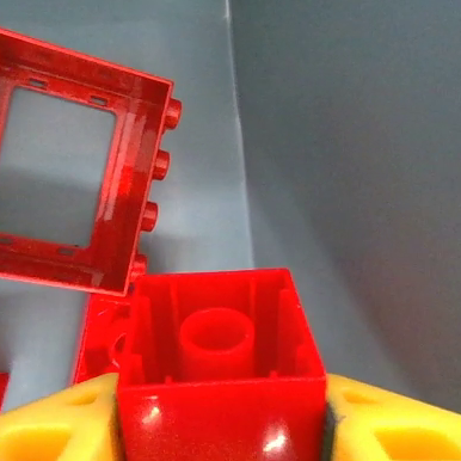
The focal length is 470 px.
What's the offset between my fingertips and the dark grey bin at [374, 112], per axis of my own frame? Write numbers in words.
right: four centimetres, up: five centimetres, forward: four centimetres

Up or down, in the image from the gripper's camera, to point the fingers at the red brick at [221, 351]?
up

